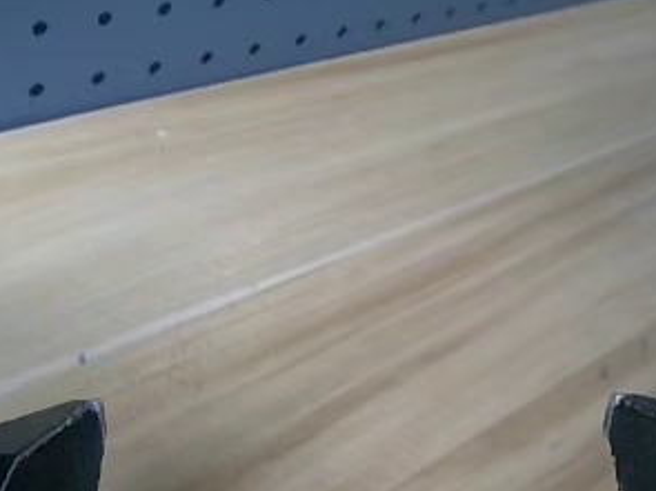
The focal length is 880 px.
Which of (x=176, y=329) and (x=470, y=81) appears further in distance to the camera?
(x=470, y=81)

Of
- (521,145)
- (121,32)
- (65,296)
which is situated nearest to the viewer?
(65,296)

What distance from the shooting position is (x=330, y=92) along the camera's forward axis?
388 mm

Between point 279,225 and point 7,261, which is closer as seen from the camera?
point 7,261

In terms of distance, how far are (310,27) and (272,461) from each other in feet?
0.669

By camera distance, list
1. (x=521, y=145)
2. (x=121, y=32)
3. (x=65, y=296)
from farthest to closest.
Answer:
(x=521, y=145), (x=121, y=32), (x=65, y=296)

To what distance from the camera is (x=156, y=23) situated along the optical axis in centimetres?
32.6

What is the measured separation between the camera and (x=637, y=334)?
0.339 meters

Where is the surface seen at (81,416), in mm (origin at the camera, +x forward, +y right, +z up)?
(95, -28, -19)

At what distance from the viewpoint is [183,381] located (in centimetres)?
25.8

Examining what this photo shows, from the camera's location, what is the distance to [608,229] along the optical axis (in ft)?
1.249

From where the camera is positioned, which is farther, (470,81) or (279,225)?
(470,81)

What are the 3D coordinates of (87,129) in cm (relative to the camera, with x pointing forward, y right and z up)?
(32.5, -8.9, 4.2)

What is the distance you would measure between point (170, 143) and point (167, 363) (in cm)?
10.4

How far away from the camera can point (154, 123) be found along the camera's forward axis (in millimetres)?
340

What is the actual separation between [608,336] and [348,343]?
0.353 ft

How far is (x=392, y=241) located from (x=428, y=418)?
0.079m

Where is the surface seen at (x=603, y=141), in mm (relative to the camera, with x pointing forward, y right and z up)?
(430, 129, 48)

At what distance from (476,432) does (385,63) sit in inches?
7.84

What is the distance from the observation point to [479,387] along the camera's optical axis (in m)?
0.295

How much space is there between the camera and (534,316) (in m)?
0.328

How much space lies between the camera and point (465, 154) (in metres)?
0.387

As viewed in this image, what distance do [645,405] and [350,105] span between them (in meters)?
0.296
